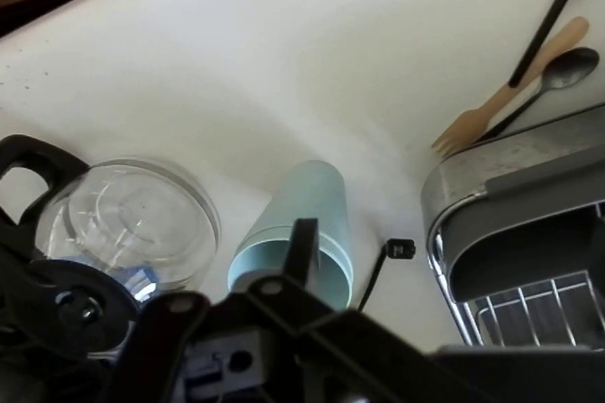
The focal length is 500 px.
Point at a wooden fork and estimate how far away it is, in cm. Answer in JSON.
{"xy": [465, 131], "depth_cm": 44.1}
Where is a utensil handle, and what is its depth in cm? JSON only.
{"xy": [575, 29], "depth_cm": 39.3}
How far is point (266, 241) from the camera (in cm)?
33.5
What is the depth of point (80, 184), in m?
0.45
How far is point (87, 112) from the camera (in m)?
0.45
